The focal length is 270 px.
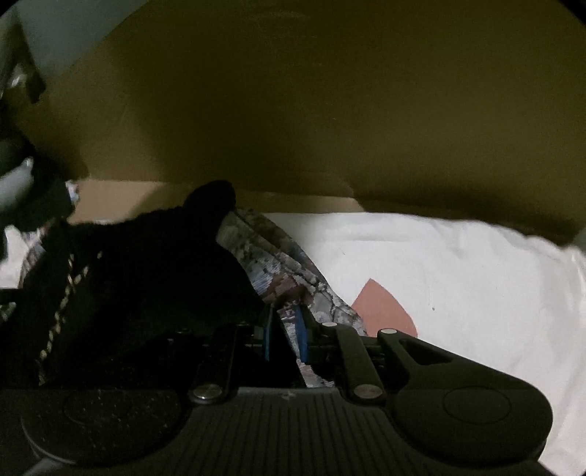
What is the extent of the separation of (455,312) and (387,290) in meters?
0.043

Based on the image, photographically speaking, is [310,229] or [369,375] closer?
[369,375]

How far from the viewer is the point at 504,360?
0.332 ft

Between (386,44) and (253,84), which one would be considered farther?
(253,84)

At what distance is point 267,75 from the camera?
145mm

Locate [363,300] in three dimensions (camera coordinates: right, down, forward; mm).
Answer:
(42, 31, 149)

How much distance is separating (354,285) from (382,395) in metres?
0.105

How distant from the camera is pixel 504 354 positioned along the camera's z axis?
0.337 ft

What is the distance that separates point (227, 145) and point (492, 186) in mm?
201

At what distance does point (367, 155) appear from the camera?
161mm

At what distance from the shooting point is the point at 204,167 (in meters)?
0.250

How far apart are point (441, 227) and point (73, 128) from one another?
0.497 m

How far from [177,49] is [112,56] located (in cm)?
10.2

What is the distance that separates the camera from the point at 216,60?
149 millimetres

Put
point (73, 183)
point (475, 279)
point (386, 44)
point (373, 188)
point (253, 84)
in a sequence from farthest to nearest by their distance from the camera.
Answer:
1. point (73, 183)
2. point (373, 188)
3. point (253, 84)
4. point (475, 279)
5. point (386, 44)

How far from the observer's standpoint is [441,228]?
0.160 metres

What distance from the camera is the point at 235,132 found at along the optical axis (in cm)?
19.6

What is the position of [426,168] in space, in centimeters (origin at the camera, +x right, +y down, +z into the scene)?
(8.3, -4.7, 14.7)

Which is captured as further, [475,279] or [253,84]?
[253,84]

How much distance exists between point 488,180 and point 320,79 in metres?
0.117

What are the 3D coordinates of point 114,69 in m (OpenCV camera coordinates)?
(-0.180, -0.180, 0.186)

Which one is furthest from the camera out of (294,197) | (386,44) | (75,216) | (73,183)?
(73,183)

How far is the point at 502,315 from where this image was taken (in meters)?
0.114
